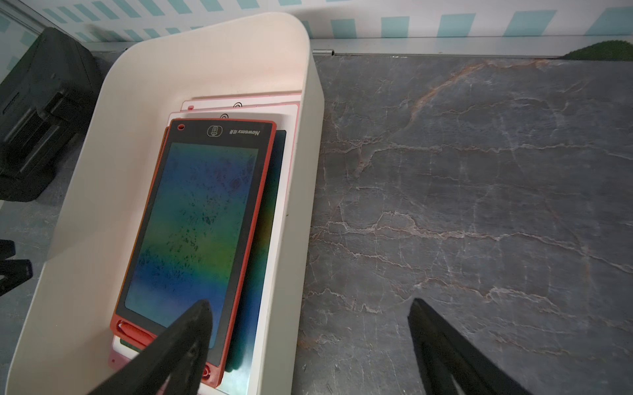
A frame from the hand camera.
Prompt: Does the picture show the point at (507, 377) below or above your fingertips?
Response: below

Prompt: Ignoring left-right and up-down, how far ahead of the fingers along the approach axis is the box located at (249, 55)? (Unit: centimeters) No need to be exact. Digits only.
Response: 20

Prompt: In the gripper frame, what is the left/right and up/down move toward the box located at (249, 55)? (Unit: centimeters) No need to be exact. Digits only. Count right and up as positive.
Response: -7, 10

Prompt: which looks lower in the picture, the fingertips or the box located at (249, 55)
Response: the fingertips

